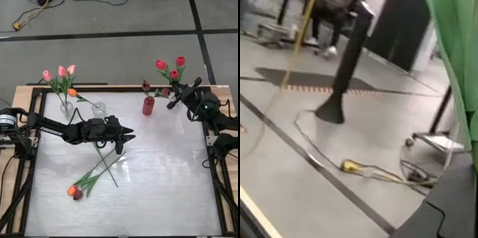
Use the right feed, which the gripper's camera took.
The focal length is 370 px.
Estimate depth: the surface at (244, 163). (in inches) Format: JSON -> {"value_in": 89.8}
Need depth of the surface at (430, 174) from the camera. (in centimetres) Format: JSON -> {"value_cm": 284.5}
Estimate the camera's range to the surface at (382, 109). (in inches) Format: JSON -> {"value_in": 158.0}
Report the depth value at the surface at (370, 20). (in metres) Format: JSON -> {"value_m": 2.968}
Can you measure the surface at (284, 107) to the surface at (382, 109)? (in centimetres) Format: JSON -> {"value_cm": 116.8}
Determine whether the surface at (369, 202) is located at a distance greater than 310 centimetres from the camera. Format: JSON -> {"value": false}
